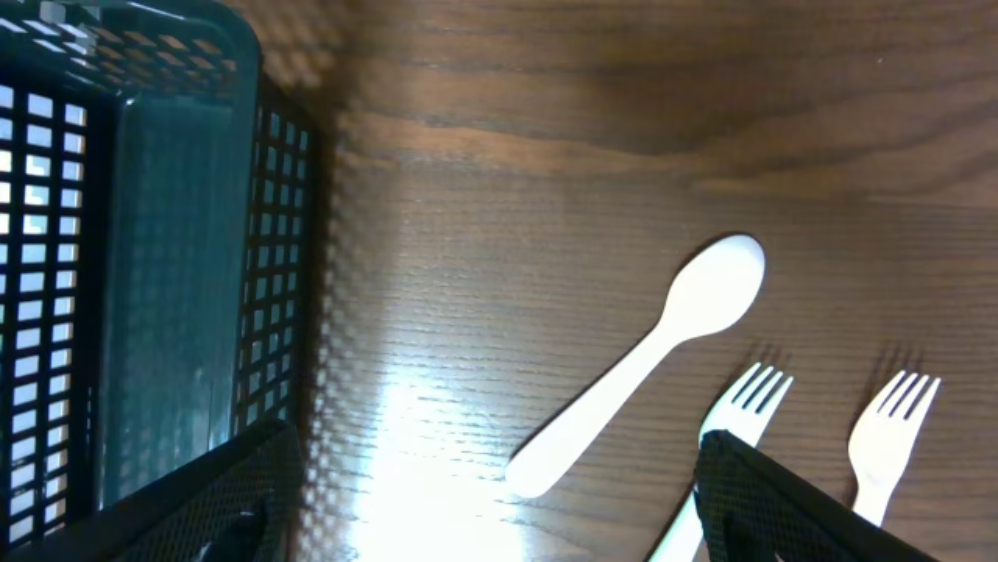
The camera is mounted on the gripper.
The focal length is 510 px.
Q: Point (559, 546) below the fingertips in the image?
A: Yes
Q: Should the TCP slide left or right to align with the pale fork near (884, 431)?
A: Right
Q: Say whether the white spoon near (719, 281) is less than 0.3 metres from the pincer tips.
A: Yes
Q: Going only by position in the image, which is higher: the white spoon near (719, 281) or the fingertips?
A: The white spoon near (719, 281)
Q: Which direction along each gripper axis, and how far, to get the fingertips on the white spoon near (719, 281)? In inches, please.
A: Right: 4.0 inches, down: 1.0 inches and forward: 5.4 inches
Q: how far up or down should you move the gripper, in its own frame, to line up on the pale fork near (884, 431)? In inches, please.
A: Down: 3.4 inches
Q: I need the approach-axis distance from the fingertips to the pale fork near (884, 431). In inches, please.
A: Approx. 4.3 inches
